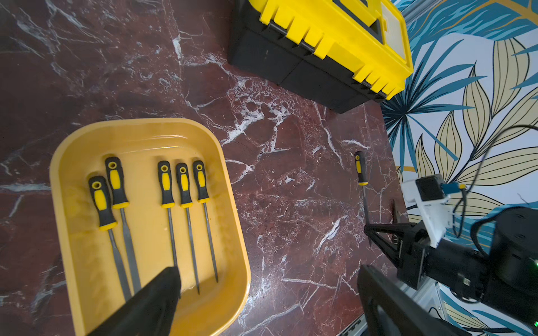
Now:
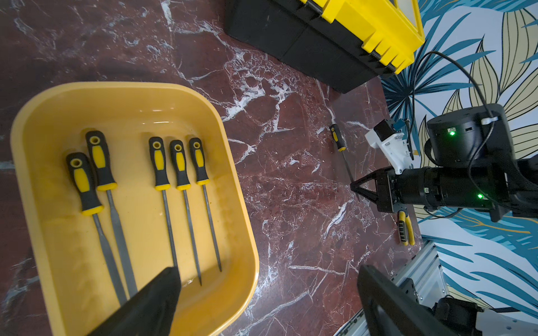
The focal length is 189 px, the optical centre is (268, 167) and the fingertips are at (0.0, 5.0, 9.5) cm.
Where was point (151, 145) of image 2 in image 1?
[159, 168]
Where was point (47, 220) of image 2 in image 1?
[72, 233]
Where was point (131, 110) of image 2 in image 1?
[144, 138]
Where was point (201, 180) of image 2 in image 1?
[202, 198]
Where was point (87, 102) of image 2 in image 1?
[108, 135]
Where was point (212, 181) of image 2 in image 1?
[212, 200]
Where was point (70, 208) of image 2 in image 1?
[90, 223]
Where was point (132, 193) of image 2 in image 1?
[141, 210]
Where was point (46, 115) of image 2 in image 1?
[76, 148]
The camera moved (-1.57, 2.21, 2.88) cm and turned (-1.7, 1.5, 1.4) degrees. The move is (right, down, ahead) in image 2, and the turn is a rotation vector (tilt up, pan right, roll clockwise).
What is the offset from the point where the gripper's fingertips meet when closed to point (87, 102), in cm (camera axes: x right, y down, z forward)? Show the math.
In image 1: (108, 135)
Lens distortion: small
With the camera's turn undone = (108, 135) rotated by (1.7, -1.5, -1.4) degrees = (98, 132)
Parallax in y = 132 - 102 = 30 px
Pixels from centre = 132 - 167 = -35 px
Depth = (focal length · move down - pixels from centre · move ahead) / parallax = (189 · 2.21 - (-35) · 2.88) / 30 = (417.69 - (-100.8)) / 30 = 518.49 / 30 = 17.3 cm
Right of the camera ≈ -16.7 cm
Down from the camera ≈ -5.6 cm
From the fingertips = (right, down, depth) - fingertips = (-16.7, -5.6, 17.3) - (0.0, 5.0, 9.5) = (-16.7, -10.6, 7.8) cm
Between the fingers? no
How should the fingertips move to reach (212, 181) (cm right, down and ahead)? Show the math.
In image 1: (212, 200)
Lens distortion: small, but non-square pixels can throw off triangulation
Depth ≈ 26.4 cm
Right of the camera = (x - centre x) · depth / focal length = (212 - 268) · 26.4 / 189 = -7.8 cm
Down from the camera = (y - centre y) · depth / focal length = (181 - 167) · 26.4 / 189 = 2.0 cm
From the fingertips = (right, down, depth) - fingertips = (-7.8, 2.0, 26.4) - (0.0, 5.0, 9.5) = (-7.8, -3.0, 16.9) cm
Between the fingers? no
